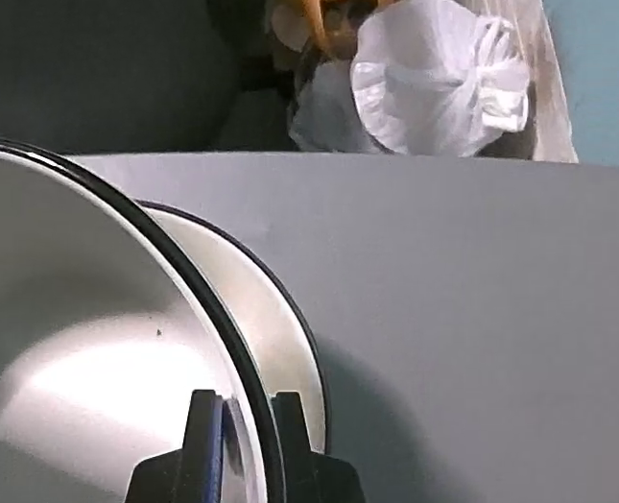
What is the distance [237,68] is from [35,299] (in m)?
0.409

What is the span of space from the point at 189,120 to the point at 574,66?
0.377 metres

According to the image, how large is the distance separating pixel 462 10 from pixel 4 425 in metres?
0.616

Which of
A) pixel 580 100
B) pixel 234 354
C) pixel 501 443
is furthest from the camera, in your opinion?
pixel 580 100

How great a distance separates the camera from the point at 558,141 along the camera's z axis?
0.577m

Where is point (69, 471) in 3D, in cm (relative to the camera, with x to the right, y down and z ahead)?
(-5.7, 5.3, 12.7)

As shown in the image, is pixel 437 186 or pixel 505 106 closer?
pixel 437 186

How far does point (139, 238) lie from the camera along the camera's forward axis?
0.093 meters

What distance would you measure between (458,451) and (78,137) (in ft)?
1.334

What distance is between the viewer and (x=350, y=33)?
683 millimetres

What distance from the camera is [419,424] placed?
0.207 metres

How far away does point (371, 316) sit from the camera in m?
0.215

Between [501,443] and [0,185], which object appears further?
[501,443]

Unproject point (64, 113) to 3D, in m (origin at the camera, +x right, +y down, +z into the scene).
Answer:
(-0.210, -0.122, 0.476)

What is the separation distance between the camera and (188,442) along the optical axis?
0.301 ft

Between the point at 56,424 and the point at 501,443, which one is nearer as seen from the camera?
the point at 56,424

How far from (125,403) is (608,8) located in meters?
0.509

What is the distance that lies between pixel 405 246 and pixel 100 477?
0.139 m

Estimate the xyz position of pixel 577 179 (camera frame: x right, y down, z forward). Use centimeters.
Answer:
(11.2, -3.0, 22.9)

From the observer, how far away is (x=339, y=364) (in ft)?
0.692

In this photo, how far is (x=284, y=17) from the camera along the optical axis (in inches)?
30.03

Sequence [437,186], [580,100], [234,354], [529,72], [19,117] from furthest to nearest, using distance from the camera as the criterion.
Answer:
1. [529,72]
2. [580,100]
3. [19,117]
4. [437,186]
5. [234,354]

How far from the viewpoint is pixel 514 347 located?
0.700 ft
